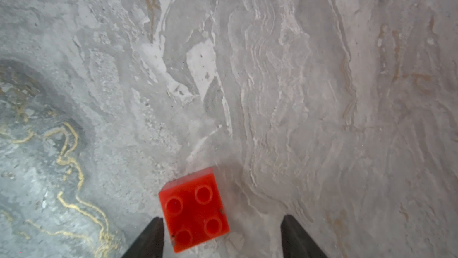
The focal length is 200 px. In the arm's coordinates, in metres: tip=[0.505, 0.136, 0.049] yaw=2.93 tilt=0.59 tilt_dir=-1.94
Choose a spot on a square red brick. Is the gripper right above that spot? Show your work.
Square red brick: pixel (193, 210)
Going straight down, the gripper lands at: (223, 216)
Offset right in the picture: about -0.016 m
Offset up in the picture: about 0.004 m
Picture right, in the arm's axes = (cos(yaw), sin(yaw)) = (cos(2.93), sin(2.93)) = (-0.978, 0.210)
Picture up, in the arm's axes = (-sin(yaw), cos(yaw)) = (-0.210, -0.978)
Move = offset right * picture right + offset up * picture up = -0.016 * (-0.978, 0.210) + 0.004 * (-0.210, -0.978) = (0.015, -0.007) m
New position = tip + move = (0.505, 0.136) + (0.015, -0.007) = (0.520, 0.129) m
Distance to move = sqrt(0.015^2 + (-0.007)^2) = 0.017 m
Lined up (within 0.02 m)? 0.017 < 0.02, so yes
